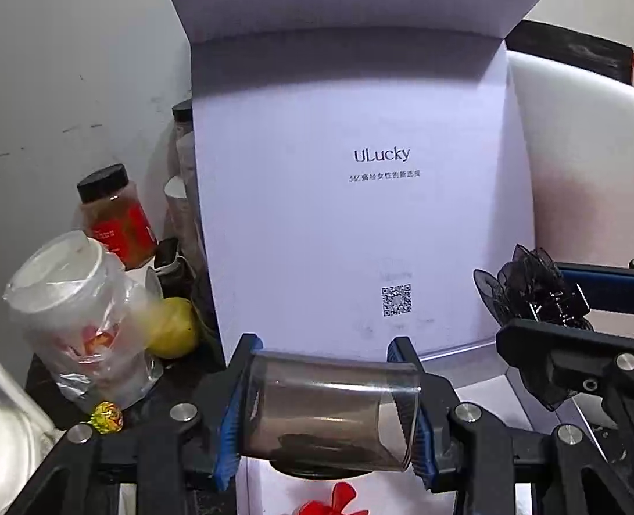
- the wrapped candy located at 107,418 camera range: 0.232 metres
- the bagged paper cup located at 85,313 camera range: 0.209 metres
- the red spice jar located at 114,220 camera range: 0.329 metres
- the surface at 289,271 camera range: 0.212 metres
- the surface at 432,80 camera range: 0.205 metres
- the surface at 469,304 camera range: 0.227 metres
